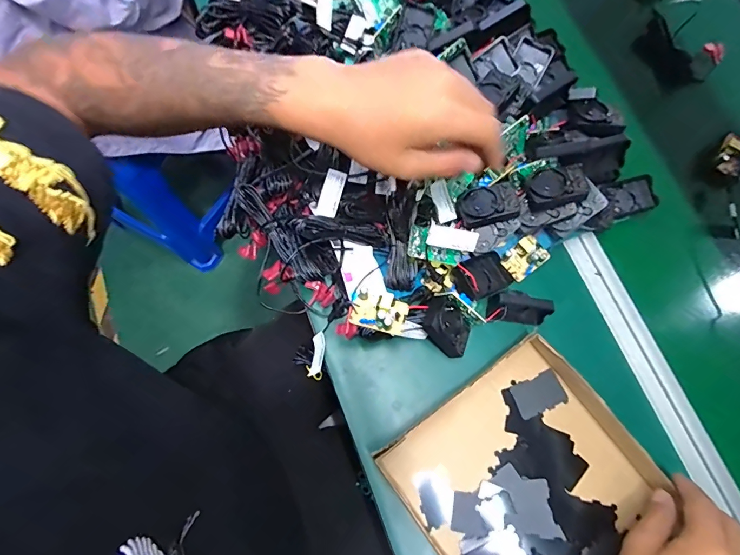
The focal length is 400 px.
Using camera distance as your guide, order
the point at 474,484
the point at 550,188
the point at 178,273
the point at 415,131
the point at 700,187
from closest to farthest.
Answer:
1. the point at 415,131
2. the point at 474,484
3. the point at 550,188
4. the point at 700,187
5. the point at 178,273

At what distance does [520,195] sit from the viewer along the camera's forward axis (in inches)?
16.98

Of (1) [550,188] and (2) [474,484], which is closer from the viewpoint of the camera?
(2) [474,484]

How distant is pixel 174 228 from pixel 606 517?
1.080 metres

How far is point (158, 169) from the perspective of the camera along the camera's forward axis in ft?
3.023

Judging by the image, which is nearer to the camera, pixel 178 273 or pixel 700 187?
pixel 700 187

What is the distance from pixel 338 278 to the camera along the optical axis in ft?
1.264

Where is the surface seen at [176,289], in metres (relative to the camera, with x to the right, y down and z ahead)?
(-0.582, 0.040, 1.239)

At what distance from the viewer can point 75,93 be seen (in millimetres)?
308

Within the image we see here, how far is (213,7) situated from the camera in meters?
0.509

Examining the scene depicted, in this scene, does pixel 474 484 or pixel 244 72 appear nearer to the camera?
pixel 244 72

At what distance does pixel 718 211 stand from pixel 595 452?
13.61 inches

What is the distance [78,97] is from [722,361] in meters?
0.870

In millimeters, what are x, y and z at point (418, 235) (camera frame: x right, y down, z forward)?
(50, -41, 391)

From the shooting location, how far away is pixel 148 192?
957mm

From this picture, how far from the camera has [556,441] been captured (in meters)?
0.372

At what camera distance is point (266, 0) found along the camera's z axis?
1.679ft

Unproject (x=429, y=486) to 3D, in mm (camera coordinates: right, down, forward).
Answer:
(58, 200, 363)

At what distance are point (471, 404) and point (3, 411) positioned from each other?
0.344 m

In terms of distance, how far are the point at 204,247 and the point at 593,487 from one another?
1098 mm

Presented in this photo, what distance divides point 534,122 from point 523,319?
225mm

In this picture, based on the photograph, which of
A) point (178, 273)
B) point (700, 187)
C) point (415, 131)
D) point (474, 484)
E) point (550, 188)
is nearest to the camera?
point (415, 131)

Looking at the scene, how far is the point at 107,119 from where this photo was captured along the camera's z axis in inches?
13.04
